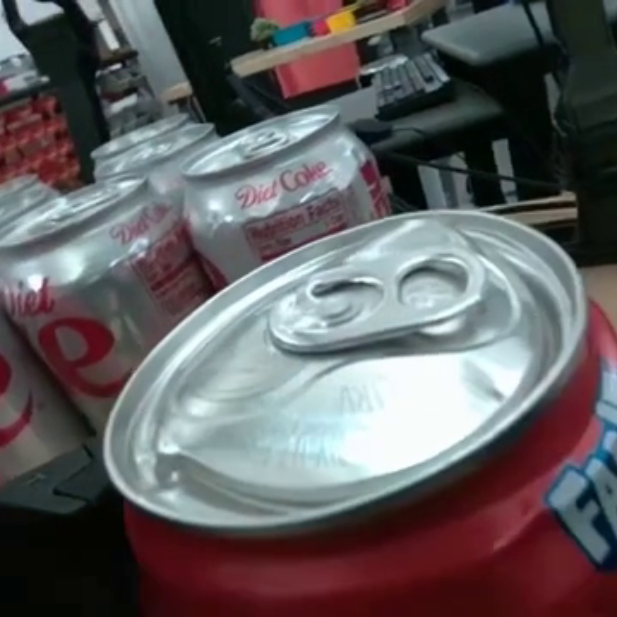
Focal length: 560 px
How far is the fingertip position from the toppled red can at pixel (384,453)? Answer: around 0.047 meters
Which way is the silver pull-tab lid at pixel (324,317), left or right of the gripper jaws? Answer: left
